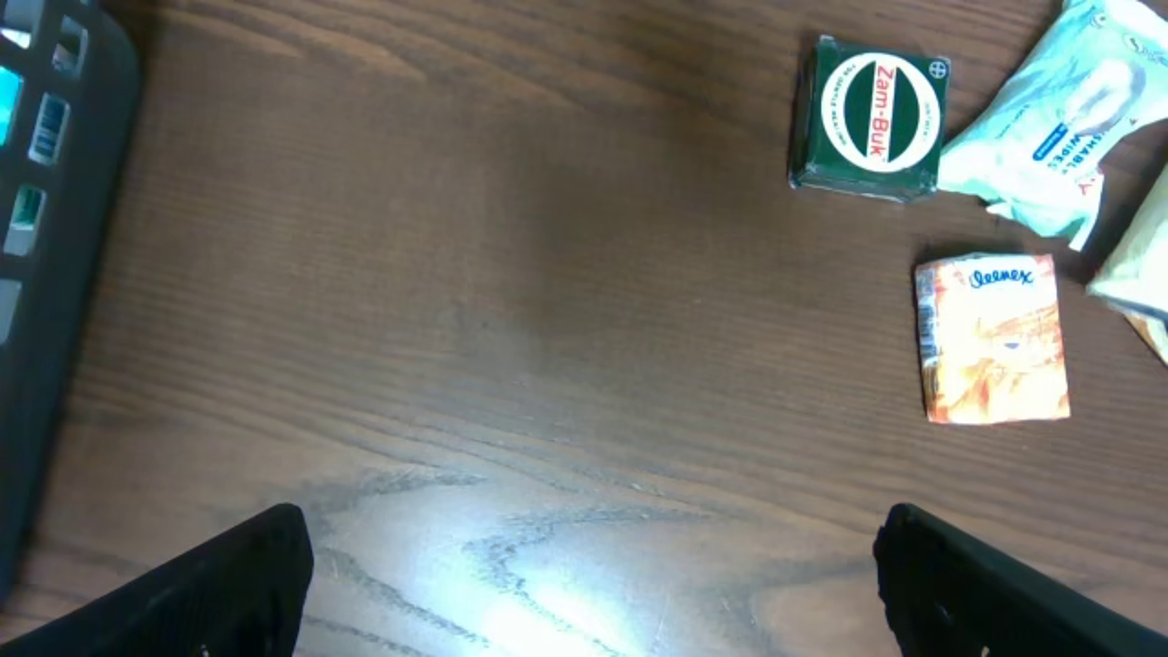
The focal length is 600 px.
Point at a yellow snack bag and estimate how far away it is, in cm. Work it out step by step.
Pixel: (988, 294)
Edge pixels: (985, 255), (998, 422)
Apparent span = sqrt((998 - 985)^2 + (422 - 255)^2) = 168 px
Physical span ≈ 7.5 cm
Depth = focal length * physical span / apparent span = 600 * 7.5 / 168 = 26.8 cm
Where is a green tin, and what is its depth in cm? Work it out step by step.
Pixel: (869, 106)
Edge pixels: (795, 110), (942, 129)
Apparent span = sqrt((942 - 795)^2 + (129 - 110)^2) = 148 px
Physical span ≈ 6.5 cm
Depth = focal length * physical span / apparent span = 600 * 6.5 / 148 = 26.4 cm
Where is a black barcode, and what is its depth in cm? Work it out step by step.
Pixel: (46, 137)
Edge pixels: (41, 161), (57, 99)
Apparent span = sqrt((57 - 41)^2 + (161 - 99)^2) = 64 px
Physical span ≈ 2.5 cm
Depth = focal length * physical span / apparent span = 600 * 2.5 / 64 = 23.4 cm
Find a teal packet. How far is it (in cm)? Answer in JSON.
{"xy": [1084, 92], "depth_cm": 26.3}
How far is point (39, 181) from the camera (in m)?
0.226
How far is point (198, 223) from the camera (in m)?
0.281
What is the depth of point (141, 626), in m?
0.066
